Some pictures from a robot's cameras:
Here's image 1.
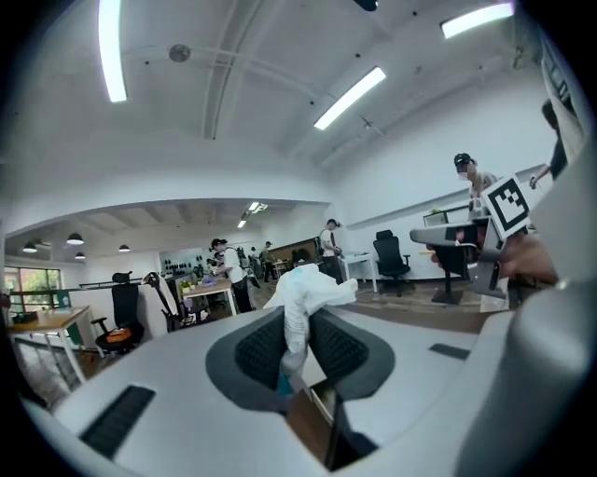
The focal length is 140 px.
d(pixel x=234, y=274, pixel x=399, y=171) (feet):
11.7
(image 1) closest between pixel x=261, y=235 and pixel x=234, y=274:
pixel x=234, y=274
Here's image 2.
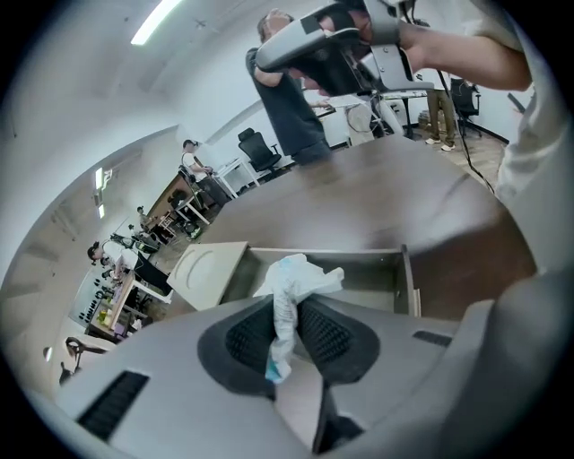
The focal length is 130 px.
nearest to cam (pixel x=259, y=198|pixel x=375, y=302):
pixel x=375, y=302
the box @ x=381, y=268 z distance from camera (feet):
0.4
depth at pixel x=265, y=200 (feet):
1.4
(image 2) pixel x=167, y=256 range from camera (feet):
10.4
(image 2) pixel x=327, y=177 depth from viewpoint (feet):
1.1
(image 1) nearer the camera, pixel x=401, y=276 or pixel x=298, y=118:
pixel x=298, y=118
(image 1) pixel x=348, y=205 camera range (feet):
10.7
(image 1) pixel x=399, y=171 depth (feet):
7.2
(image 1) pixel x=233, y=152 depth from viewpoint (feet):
7.4
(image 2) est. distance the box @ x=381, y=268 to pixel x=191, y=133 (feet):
11.8
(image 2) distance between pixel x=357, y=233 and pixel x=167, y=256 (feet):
15.5
